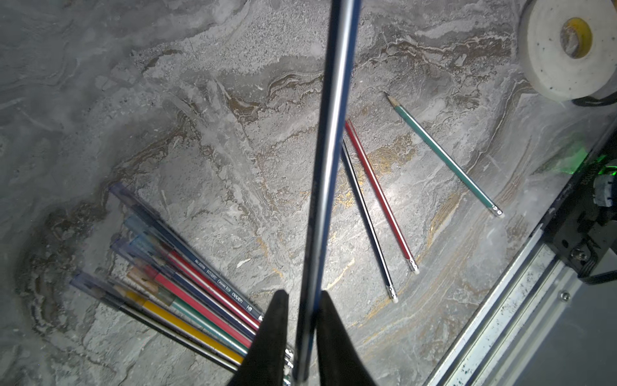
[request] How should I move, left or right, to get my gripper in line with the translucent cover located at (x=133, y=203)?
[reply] Left
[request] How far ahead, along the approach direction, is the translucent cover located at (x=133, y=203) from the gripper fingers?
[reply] About 4.2 inches
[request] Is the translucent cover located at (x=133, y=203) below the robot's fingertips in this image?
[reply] No
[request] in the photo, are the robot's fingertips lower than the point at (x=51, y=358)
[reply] No
